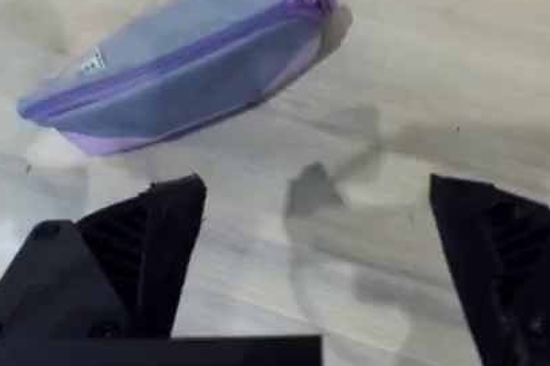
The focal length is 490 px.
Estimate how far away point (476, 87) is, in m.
0.363
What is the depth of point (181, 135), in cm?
39.3
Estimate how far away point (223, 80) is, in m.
0.323
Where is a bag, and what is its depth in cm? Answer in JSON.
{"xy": [210, 53], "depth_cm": 29.7}
